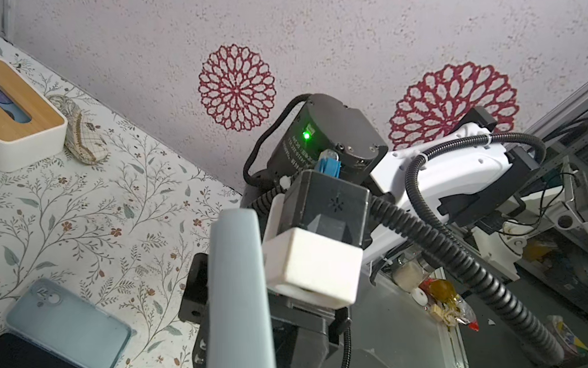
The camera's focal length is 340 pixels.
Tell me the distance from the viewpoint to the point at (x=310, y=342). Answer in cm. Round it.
18 centimetres
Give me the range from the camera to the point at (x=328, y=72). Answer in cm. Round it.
71 centimetres
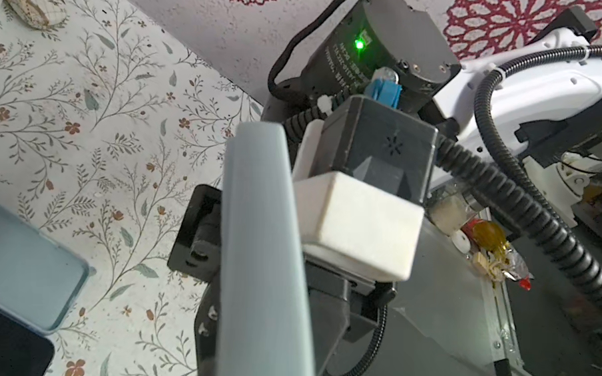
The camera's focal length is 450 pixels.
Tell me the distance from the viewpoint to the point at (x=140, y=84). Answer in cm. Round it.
61 centimetres
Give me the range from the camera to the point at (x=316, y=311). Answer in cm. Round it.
19 centimetres
